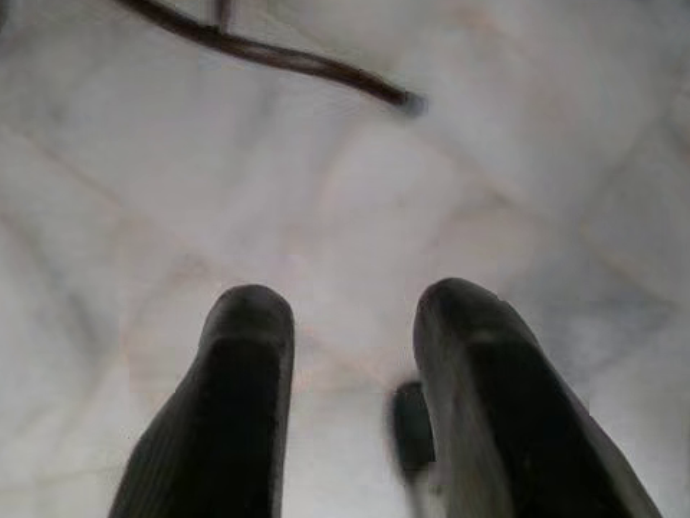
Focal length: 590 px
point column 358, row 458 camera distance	64.0 centimeters
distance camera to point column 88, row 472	66.7 centimeters
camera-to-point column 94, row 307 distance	69.9 centimeters
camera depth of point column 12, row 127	79.3 centimeters
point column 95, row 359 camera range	68.5 centimeters
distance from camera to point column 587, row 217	64.5 centimeters
